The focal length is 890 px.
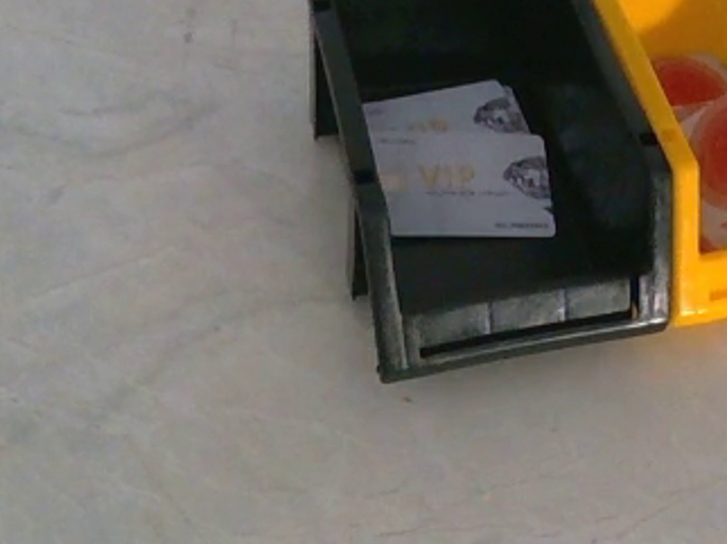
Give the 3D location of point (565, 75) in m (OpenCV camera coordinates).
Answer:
(0.091, -0.088, 0.396)

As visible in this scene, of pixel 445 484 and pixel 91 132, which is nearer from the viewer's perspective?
pixel 445 484

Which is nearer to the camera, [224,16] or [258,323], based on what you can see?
[258,323]

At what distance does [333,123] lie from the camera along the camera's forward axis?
42.8 cm

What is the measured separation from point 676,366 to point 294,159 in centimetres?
20.0

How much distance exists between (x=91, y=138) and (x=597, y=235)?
23.7 cm

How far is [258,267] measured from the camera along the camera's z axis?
39.4 centimetres

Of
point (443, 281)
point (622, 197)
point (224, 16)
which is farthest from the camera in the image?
point (224, 16)

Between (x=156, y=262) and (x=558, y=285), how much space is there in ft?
0.568

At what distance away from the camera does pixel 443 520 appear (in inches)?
13.14

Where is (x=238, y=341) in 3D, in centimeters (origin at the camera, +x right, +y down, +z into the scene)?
(-5.1, 2.9, 37.4)

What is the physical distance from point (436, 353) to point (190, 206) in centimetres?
14.2

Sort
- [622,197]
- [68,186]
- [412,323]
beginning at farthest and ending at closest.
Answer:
1. [68,186]
2. [622,197]
3. [412,323]

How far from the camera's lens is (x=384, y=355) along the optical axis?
332 millimetres

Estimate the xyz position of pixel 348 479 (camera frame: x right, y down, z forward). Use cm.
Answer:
(-0.5, 8.0, 34.2)

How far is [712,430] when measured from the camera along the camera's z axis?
35.6cm

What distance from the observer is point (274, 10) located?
48.3 centimetres

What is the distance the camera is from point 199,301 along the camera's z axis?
0.384 metres

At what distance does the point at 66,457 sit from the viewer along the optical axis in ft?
1.133

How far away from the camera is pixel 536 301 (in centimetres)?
33.3

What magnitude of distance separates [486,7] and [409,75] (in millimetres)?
50

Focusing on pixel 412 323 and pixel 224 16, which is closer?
pixel 412 323

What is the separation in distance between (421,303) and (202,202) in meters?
0.132
